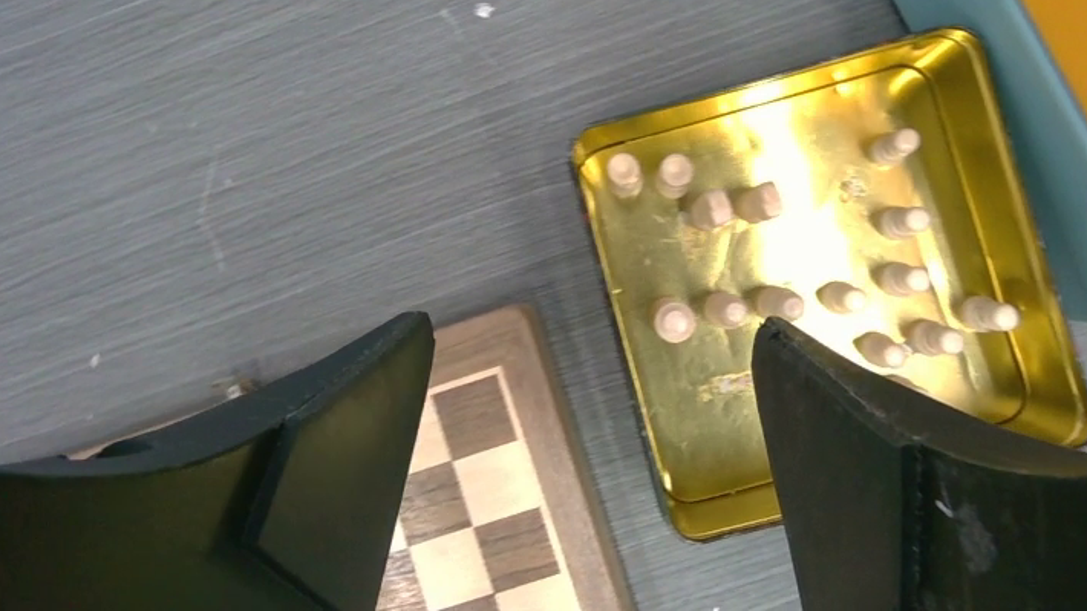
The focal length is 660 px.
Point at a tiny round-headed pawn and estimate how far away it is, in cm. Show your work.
Position in the image: (988, 316)
Opposite edges: (957, 310), (1019, 318)
Size in the image = √((1019 - 957)² + (318 - 310)²) = 63 px
Physical size ≈ 2.8 cm
Depth = focal length × physical size / size in the image = 660 × 2.8 / 63 = 29.3 cm
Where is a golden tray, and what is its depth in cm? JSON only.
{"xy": [786, 132], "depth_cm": 30.9}
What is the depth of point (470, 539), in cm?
28.7
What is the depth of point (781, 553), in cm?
30.3
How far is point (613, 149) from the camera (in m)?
0.310
